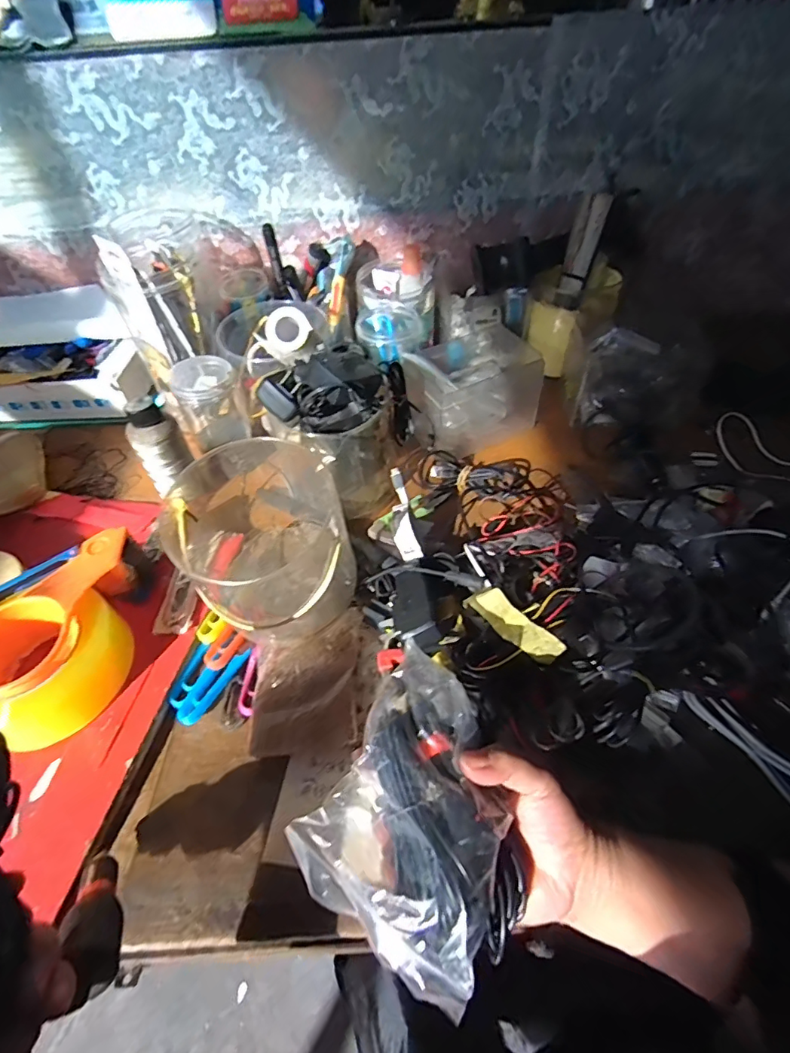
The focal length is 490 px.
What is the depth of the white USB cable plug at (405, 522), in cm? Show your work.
Edges: (391, 469), (416, 561)
Actual size ~ 8.9 cm
Apparent size = sqrt((416 - 391)**2 + (561 - 469)**2) = 95 px
Distance = focal length * actual size / apparent size = 490 * 8.9 / 95 = 45.9 cm
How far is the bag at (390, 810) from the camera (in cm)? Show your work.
Edges: (463, 686), (320, 904)
Actual size ~ 13.7 cm
Apparent size = sqrt((463 - 320)**2 + (904 - 686)**2) = 261 px
Distance = focal length * actual size / apparent size = 490 * 13.7 / 261 = 25.7 cm
